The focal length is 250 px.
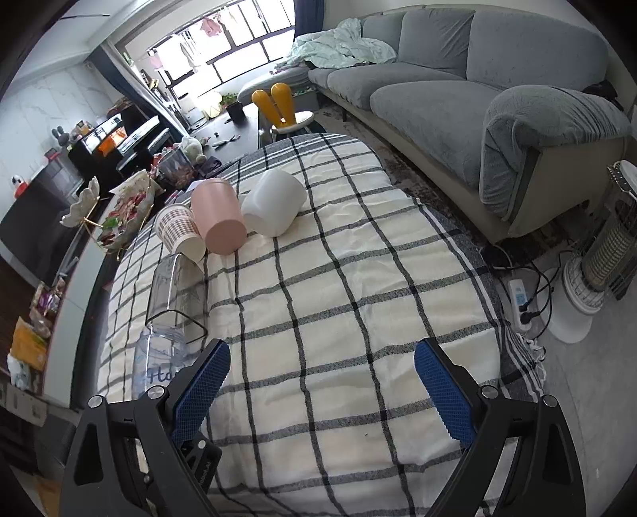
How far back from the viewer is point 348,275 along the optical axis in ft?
0.799

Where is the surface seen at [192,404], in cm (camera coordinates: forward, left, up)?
(7.0, 4.7, -4.7)

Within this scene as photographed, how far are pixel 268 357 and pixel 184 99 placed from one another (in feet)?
16.306

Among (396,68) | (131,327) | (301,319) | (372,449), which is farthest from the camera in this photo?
(396,68)

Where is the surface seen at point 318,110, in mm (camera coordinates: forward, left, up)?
(1886, 35, 1491)

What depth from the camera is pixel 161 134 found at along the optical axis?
2.104 m

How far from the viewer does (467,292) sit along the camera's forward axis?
0.195 metres

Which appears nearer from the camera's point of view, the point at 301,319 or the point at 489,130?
the point at 301,319

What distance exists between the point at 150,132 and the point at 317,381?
3.255 m

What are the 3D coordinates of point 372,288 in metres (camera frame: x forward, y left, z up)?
(0.228, -0.047, -0.014)

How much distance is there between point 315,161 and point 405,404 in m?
0.371

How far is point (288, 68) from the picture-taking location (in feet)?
6.048

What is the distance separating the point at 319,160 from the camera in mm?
379

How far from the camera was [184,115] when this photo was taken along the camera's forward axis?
3.293 meters

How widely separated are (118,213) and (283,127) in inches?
37.11

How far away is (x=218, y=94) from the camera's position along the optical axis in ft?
10.652

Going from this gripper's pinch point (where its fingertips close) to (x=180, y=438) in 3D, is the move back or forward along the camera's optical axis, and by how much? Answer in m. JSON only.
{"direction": "back", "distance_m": 0.071}

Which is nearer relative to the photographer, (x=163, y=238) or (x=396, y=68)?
(x=163, y=238)

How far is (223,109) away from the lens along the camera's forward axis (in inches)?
136.02

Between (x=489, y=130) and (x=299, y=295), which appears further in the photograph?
(x=489, y=130)

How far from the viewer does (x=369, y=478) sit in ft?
0.444

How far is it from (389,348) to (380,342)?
10 millimetres

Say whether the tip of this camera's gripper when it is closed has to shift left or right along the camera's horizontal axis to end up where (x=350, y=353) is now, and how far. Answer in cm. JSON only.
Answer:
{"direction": "right", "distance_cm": 2.3}

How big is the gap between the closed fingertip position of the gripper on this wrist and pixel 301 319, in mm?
106

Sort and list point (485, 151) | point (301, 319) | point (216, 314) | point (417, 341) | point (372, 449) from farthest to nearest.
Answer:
point (485, 151) > point (216, 314) > point (301, 319) > point (417, 341) > point (372, 449)

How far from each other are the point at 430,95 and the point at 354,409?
3.077 ft

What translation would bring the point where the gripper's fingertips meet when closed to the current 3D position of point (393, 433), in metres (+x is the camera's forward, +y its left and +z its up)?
(0.023, -0.053, -0.085)
